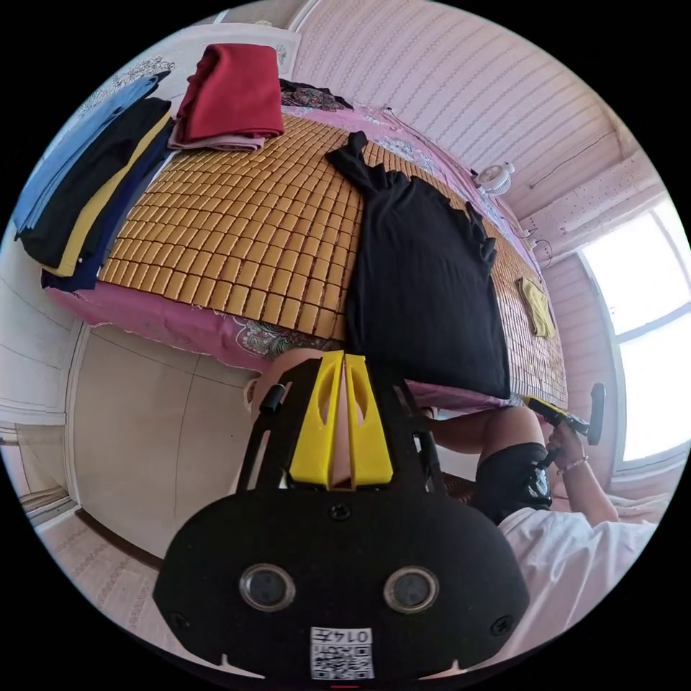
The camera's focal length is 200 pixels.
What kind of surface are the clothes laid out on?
They are on a bed covered with a mat of small tan tiles.
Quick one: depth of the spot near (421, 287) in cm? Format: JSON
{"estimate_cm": 45.7}
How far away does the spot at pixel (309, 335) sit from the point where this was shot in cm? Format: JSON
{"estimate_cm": 33.9}
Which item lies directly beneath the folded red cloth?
A folded pink cloth lies under the red one.
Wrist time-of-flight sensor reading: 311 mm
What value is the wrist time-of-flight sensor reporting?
311 mm
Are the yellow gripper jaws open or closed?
The gripper is closed, or very nearly so.
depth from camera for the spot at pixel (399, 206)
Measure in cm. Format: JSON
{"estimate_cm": 52.3}
